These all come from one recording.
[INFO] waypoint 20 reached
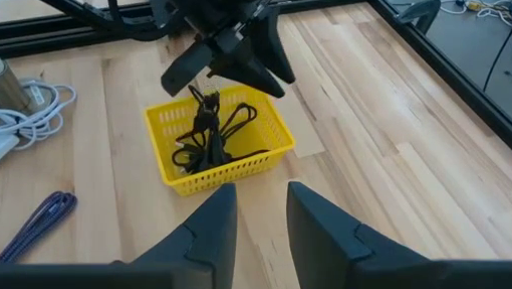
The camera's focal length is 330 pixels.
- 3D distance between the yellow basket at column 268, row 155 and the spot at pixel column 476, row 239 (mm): 258
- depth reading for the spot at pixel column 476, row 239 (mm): 389
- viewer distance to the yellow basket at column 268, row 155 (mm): 364
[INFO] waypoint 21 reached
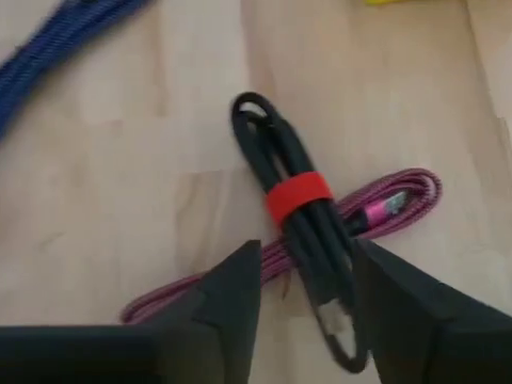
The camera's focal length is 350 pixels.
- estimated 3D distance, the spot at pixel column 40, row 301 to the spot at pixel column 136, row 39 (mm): 147
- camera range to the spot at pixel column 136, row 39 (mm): 201
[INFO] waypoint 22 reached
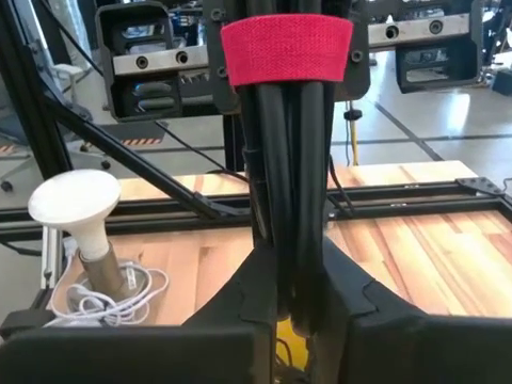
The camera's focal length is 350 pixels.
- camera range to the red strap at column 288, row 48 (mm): 79
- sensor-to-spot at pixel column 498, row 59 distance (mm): 4148
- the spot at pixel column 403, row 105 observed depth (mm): 3593
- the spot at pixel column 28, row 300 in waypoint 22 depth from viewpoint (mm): 463
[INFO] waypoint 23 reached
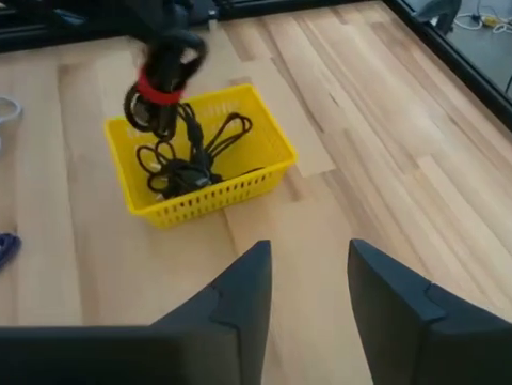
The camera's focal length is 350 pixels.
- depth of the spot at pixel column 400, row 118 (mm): 433
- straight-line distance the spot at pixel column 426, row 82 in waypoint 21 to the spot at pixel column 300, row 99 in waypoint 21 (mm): 74
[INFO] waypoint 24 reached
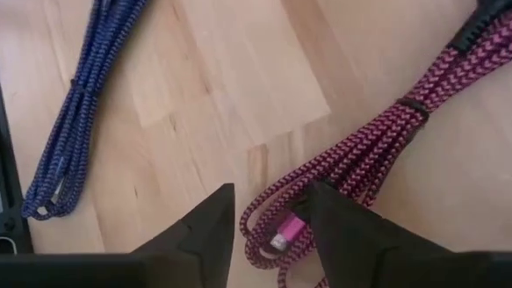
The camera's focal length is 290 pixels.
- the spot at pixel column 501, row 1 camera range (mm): 93
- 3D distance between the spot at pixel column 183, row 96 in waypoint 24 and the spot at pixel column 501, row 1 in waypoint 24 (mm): 128
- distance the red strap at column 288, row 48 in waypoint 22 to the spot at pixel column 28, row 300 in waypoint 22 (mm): 528
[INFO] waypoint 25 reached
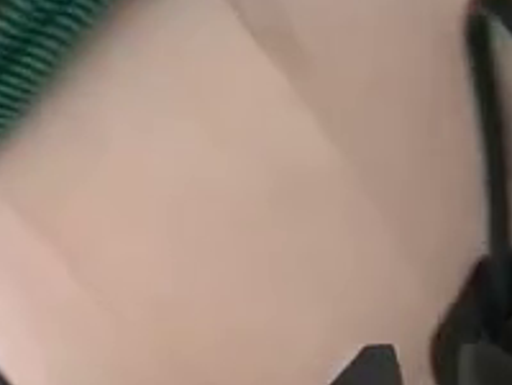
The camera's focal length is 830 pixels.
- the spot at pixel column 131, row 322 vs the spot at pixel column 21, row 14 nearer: spot at pixel column 21, row 14
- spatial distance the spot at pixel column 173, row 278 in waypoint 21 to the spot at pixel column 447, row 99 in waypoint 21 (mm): 179
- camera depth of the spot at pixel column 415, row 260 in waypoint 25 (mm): 139
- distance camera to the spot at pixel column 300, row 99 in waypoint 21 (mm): 192
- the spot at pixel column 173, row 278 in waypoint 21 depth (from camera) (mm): 174
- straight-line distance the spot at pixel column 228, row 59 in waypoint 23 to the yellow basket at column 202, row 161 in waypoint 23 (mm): 212
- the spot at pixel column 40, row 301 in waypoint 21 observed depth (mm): 173
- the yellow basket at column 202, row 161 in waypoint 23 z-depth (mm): 337
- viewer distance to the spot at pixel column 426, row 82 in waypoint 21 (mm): 194
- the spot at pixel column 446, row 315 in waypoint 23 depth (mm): 60
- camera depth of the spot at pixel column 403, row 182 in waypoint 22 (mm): 689
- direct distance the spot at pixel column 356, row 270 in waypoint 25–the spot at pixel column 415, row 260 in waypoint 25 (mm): 11
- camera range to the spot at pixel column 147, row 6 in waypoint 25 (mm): 145
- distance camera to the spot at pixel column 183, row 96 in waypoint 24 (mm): 145
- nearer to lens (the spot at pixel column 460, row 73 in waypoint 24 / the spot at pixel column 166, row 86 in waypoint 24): spot at pixel column 460, row 73 in waypoint 24
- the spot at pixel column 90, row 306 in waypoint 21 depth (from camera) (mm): 172
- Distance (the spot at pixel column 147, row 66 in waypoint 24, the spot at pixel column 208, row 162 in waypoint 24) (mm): 65
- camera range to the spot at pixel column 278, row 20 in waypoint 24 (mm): 132
